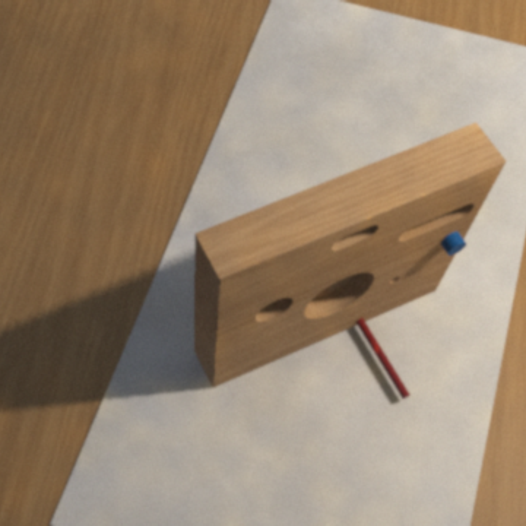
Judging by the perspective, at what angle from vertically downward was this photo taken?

Roughly 29°

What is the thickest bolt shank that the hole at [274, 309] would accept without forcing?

Roughly 0.024 metres

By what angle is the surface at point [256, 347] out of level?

Roughly 90°

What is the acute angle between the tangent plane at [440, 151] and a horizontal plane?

Roughly 0°

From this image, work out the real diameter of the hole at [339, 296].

Roughly 0.049 metres

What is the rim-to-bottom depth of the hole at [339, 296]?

Roughly 0.013 metres

